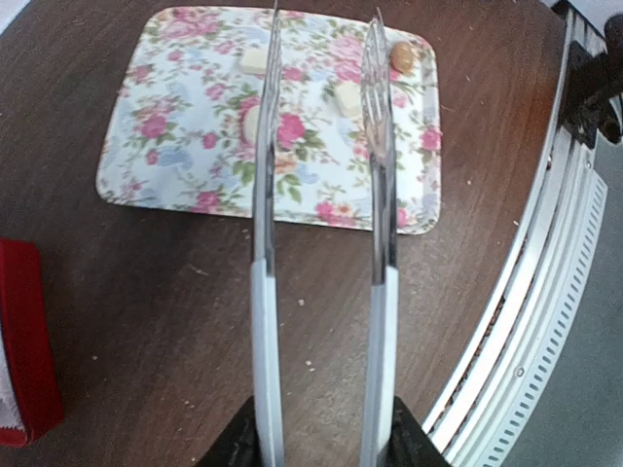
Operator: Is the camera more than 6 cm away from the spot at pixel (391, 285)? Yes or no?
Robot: Yes.
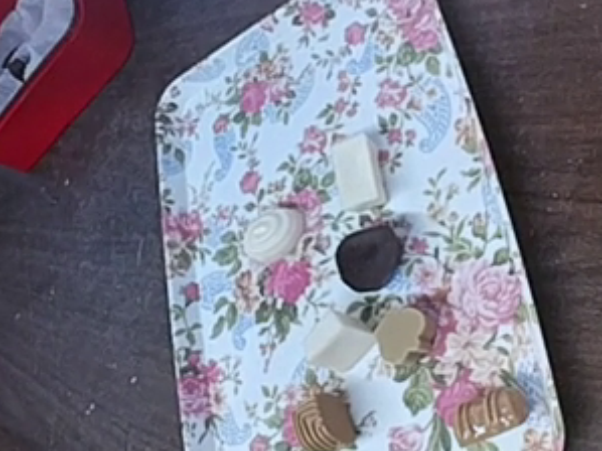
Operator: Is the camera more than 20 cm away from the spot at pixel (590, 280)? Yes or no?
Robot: Yes.
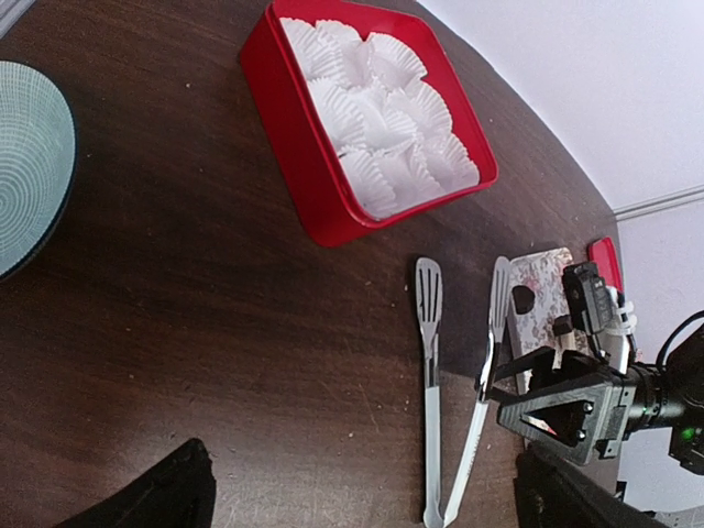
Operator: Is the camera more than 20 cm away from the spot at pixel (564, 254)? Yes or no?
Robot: Yes.
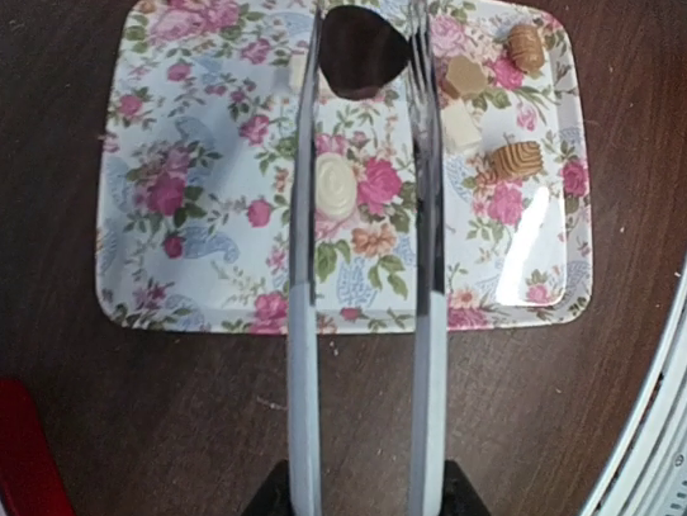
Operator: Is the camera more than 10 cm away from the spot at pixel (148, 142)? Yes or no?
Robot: Yes.
